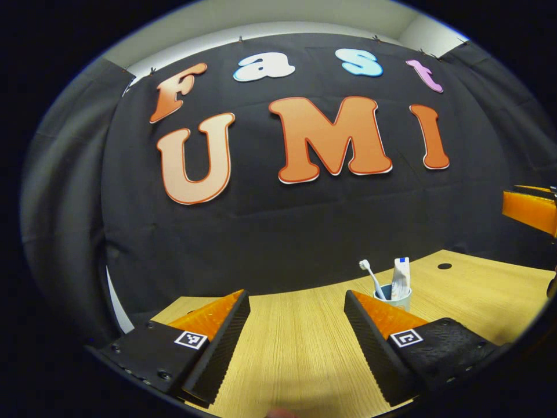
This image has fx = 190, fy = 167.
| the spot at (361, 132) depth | 516 millimetres |
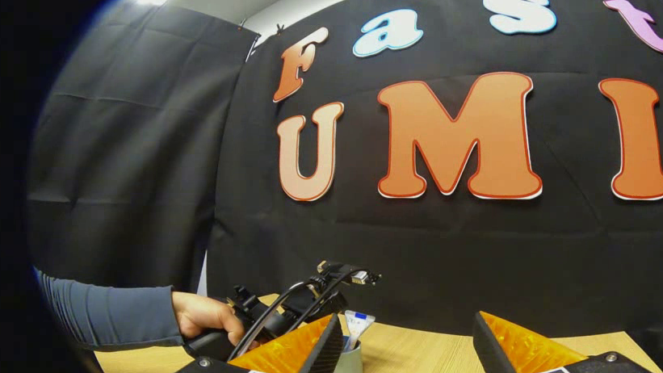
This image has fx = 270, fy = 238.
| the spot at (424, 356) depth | 380 millimetres |
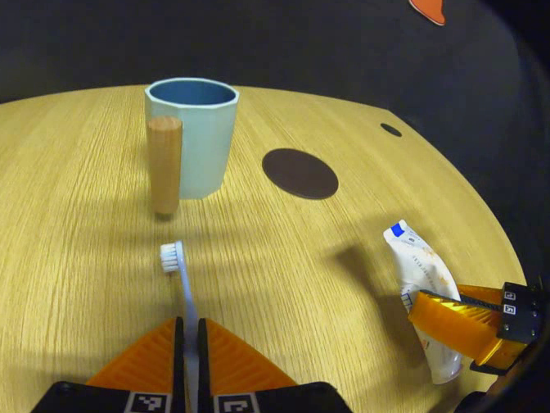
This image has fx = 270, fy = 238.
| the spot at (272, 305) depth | 184 millimetres |
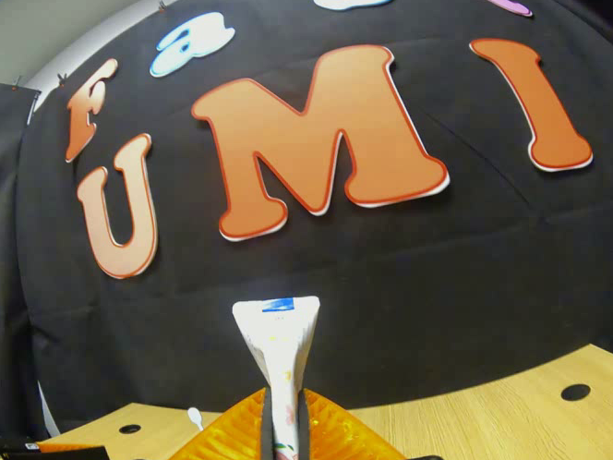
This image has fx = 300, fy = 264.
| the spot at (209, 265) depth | 478 millimetres |
